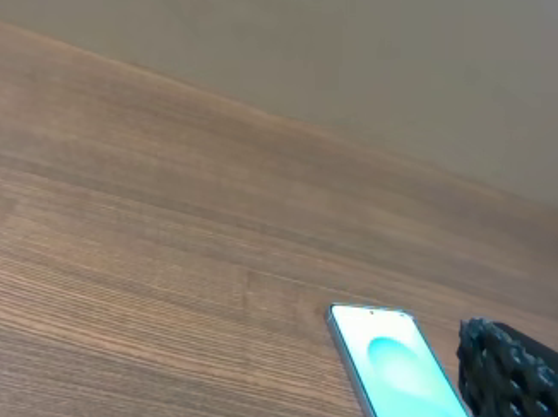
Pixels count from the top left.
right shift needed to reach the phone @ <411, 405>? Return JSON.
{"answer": true}

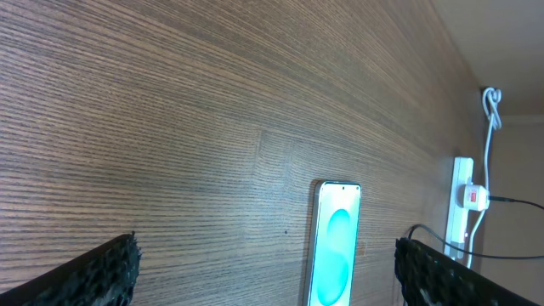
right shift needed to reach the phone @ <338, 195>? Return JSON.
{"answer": true}

